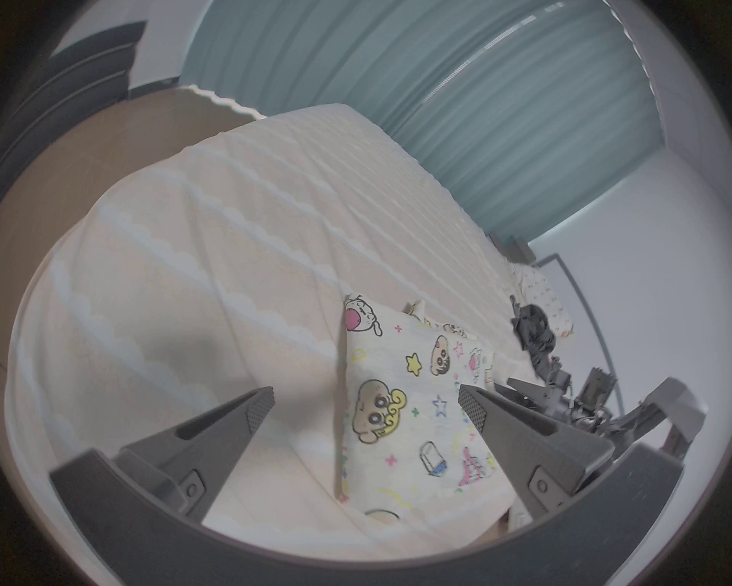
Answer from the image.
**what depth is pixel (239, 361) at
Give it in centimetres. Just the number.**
12.4

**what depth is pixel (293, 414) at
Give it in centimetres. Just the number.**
12.8

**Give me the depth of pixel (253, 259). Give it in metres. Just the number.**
0.169

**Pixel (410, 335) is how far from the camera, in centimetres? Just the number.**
19.7

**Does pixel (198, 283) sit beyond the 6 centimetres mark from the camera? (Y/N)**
Y

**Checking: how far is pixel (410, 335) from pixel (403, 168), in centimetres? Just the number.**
73.2

